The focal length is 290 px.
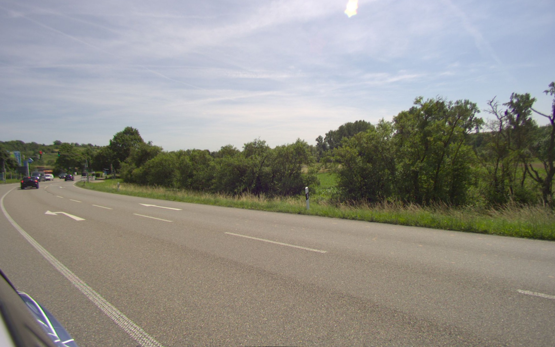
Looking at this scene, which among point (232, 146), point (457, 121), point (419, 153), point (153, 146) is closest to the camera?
point (457, 121)

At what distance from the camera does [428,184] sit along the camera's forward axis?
612 inches

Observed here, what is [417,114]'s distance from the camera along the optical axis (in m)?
16.0

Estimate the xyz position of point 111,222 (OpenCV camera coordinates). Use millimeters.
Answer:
(-5544, 1647, 9869)

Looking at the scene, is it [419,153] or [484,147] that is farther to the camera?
[419,153]

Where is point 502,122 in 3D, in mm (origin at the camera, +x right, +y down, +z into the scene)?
(10831, -2305, 13611)

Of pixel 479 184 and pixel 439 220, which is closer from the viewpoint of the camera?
pixel 439 220

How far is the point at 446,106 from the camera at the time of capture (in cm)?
1591

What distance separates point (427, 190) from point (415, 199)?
1.02 metres

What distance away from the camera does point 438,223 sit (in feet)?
26.5

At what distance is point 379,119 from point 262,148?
1136cm

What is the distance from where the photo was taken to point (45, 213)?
501 inches

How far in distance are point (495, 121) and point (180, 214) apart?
48.3 ft

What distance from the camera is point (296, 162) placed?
23.3 meters

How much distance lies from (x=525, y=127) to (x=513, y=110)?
864 mm

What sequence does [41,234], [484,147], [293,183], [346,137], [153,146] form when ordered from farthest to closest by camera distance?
1. [153,146]
2. [293,183]
3. [346,137]
4. [484,147]
5. [41,234]

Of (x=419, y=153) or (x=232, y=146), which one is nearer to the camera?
(x=419, y=153)

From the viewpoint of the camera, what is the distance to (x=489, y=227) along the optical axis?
725 centimetres

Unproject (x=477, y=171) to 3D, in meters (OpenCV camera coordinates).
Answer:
(10.68, -0.03, 15.07)

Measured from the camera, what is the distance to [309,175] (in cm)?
2378

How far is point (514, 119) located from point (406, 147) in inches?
248

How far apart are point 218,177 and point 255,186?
358 centimetres

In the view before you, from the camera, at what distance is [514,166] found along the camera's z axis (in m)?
12.2
